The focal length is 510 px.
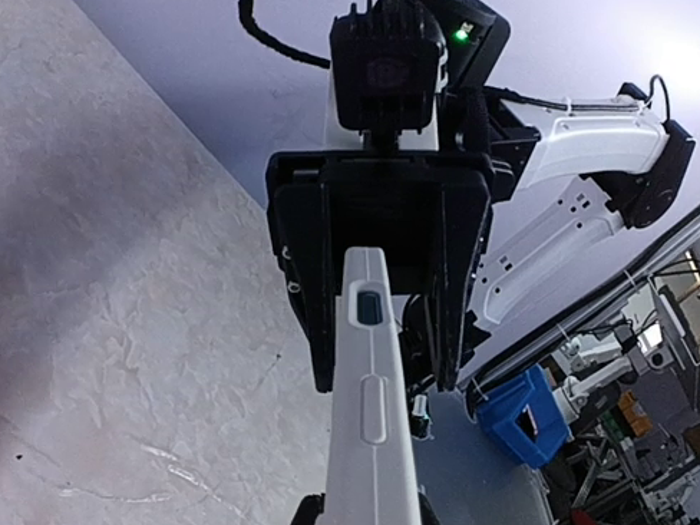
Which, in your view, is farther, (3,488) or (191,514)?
(191,514)

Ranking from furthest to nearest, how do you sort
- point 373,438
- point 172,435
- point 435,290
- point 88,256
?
point 88,256, point 172,435, point 435,290, point 373,438

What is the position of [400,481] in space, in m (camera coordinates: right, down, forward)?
(0.007, 0.028, 0.061)

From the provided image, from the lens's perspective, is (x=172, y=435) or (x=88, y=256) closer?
(x=172, y=435)

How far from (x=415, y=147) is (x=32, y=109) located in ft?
1.149

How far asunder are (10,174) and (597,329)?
84.9 cm

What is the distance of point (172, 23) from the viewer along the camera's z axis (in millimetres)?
636

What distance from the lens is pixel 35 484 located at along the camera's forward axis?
0.199 meters

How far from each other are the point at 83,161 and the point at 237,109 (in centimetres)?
32.6

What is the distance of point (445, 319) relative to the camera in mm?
175

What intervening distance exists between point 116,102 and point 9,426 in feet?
1.329

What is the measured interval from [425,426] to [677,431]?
3.673 metres

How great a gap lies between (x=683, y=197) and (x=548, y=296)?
0.288m

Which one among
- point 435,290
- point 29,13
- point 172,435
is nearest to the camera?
point 435,290

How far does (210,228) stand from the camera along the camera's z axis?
51.5 centimetres

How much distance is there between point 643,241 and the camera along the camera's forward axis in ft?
2.441

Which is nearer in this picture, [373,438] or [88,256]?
[373,438]

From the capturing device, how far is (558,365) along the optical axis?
1362mm

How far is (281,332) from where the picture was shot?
50.4cm

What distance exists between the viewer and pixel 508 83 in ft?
2.154

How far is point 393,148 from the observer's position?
21.3 cm

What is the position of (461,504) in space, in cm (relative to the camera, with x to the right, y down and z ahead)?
(13.6, 29.7, 56.4)

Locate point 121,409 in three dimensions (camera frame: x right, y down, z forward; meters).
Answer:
(-0.139, 0.089, 0.279)
